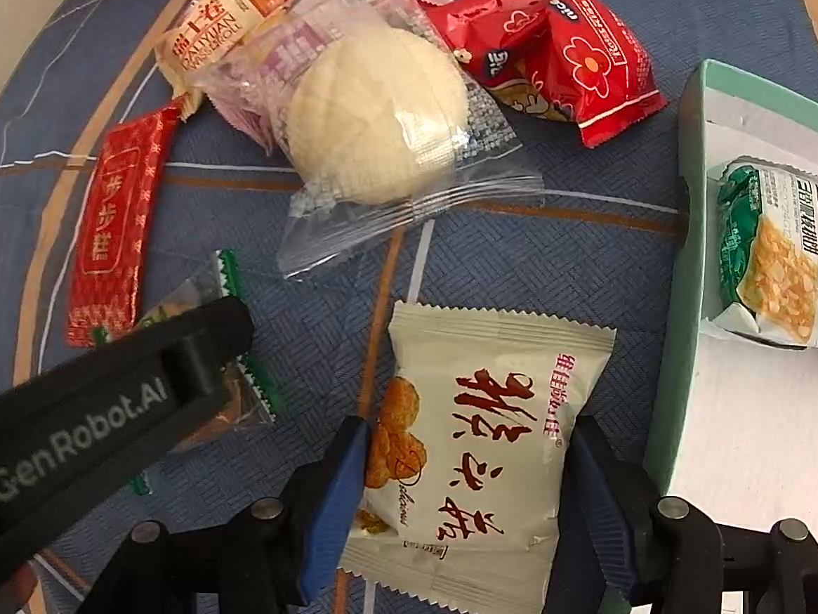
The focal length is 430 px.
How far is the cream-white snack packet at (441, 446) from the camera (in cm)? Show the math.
True span ≈ 5.2 cm
Endpoints: (373, 429), (561, 476)
Span in the image = sqrt((561 - 373)^2 + (476 - 429)^2) = 194 px
Depth = focal length * true span / span in the image = 430 * 5.2 / 194 = 11.5 cm
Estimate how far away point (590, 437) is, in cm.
10.2
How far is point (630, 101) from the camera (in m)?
0.124
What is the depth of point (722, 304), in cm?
11.5
